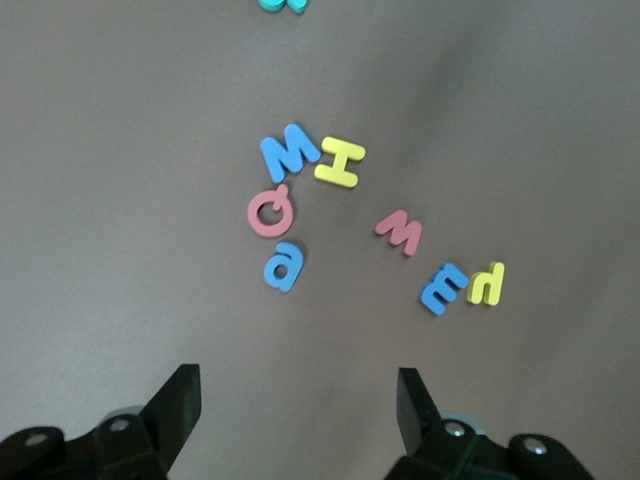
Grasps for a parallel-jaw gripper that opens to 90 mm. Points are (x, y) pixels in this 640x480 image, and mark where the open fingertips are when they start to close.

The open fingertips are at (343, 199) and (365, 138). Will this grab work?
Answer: Yes

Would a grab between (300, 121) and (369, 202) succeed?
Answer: No

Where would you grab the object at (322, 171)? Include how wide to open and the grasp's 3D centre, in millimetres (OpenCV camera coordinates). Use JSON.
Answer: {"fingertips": [[324, 192], [351, 133]], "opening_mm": 47, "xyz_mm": [11, -59, 282]}

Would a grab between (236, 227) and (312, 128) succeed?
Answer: Yes

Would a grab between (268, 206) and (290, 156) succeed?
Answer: No

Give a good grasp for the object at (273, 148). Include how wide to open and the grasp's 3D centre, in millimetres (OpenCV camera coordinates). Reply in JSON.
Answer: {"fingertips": [[277, 243], [283, 117]], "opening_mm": 90, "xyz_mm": [-31, -45, 279]}

